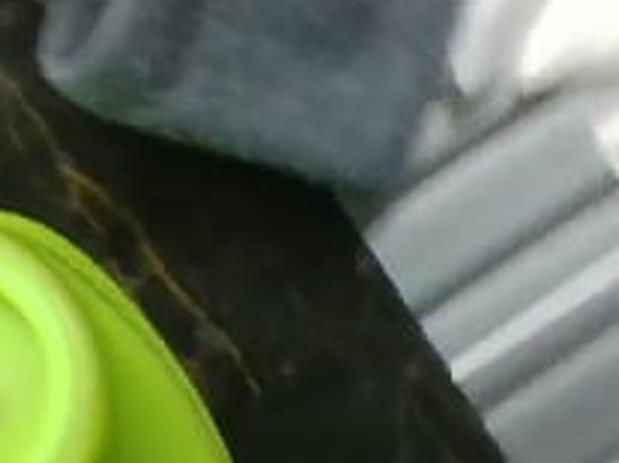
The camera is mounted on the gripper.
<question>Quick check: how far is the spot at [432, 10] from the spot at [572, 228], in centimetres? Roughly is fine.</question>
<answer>Around 10 cm.</answer>
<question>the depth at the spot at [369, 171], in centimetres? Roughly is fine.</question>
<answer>Estimated at 45 cm.</answer>
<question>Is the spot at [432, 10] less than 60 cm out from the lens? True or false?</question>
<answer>True.</answer>
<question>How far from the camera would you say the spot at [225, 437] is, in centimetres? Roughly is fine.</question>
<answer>It's roughly 47 cm from the lens.</answer>
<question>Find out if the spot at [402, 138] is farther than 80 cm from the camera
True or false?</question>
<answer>False.</answer>
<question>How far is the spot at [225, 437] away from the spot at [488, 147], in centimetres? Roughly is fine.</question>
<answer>Straight line: 14 cm.</answer>
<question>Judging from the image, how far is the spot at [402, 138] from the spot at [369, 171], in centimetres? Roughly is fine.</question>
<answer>~2 cm</answer>
